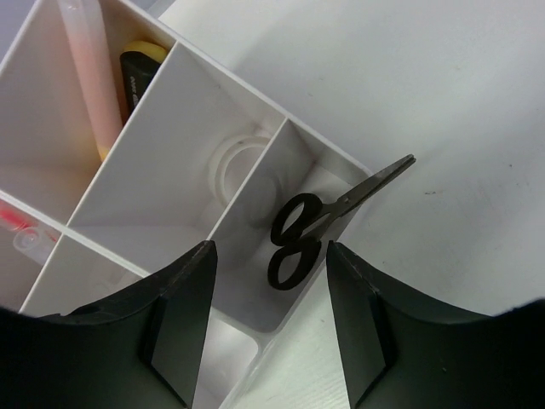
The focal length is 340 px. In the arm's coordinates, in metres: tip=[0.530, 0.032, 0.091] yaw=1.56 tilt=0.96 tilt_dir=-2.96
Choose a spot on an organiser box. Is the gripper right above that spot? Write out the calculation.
Organiser box: at (341, 155)
Going straight down, the gripper lands at: (293, 245)
Gap right in the image ≈ 0.031 m
Gap up in the image ≈ 0.041 m
Image right, in the arm's axes = (cos(yaw), sin(yaw)) = (cos(1.56), sin(1.56)) = (0.011, 1.000)
Image up, in the arm's axes = (-sin(yaw), cos(yaw)) = (-1.000, 0.011)
Move = gap right × image right + gap up × image up = 0.031 × (0.011, 1.000) + 0.041 × (-1.000, 0.011) = (-0.041, 0.031) m
New position = tip + move = (0.530, 0.032) + (-0.041, 0.031) = (0.489, 0.063) m
Distance to move = √((-0.041)² + 0.031²) = 0.051 m
Lined up (within 0.02 m)? 0.051 ≥ 0.02, so no
